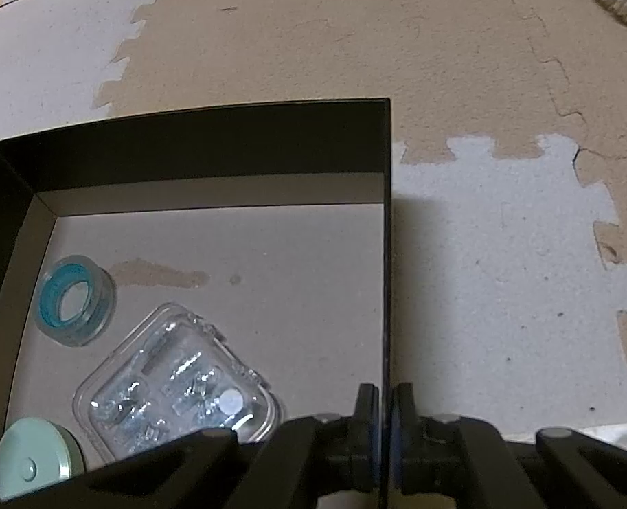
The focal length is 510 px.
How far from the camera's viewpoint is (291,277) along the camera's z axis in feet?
0.742

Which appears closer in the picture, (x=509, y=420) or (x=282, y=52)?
(x=509, y=420)

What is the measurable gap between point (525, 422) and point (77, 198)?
0.240 metres

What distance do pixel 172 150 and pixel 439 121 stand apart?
139 mm

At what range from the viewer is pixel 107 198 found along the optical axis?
24.9cm

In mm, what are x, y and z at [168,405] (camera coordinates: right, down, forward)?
(-63, 63, 204)

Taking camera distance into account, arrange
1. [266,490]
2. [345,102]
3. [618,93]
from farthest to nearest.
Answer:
[618,93] → [345,102] → [266,490]

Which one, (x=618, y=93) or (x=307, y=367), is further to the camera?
(x=618, y=93)

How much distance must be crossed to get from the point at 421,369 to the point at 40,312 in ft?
0.598

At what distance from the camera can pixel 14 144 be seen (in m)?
0.215

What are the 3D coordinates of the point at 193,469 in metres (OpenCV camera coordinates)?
(-0.019, 0.031, 0.070)

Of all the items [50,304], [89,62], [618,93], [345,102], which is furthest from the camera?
[89,62]

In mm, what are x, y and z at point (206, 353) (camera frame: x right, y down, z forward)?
(-47, 42, 213)

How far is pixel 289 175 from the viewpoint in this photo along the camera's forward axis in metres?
0.224

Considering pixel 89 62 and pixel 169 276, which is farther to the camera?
pixel 89 62

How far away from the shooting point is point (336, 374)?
20.3 centimetres

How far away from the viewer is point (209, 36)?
1.084 feet

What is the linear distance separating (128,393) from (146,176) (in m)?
0.099

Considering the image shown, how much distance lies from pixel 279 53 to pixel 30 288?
0.668 feet

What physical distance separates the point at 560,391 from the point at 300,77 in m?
0.222

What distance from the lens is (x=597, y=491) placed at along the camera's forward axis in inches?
2.15

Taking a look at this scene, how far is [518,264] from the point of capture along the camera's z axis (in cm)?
21.5

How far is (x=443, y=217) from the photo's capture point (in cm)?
23.2
